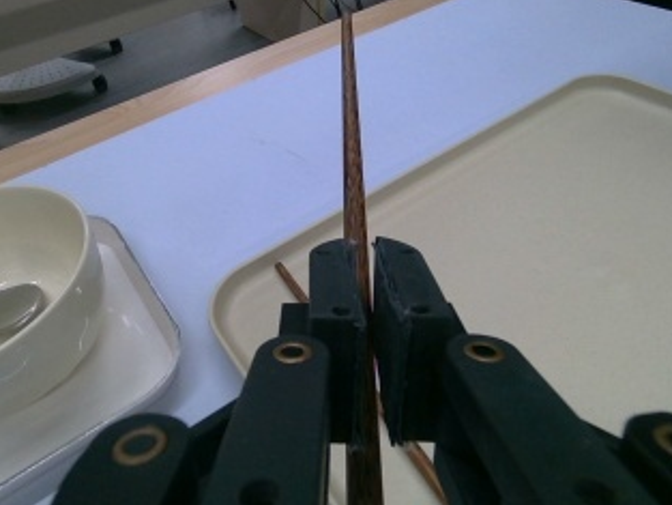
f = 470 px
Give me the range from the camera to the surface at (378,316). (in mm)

Somewhere near 92 millimetres.

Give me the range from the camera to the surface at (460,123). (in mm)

Somewhere near 374 millimetres.

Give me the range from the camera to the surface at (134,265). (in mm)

Somewhere near 267 millimetres.

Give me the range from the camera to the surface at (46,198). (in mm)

Somewhere near 234 millimetres.

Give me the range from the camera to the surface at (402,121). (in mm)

Somewhere near 380 millimetres.

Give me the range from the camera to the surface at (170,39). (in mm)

Somewhere near 1960 millimetres.

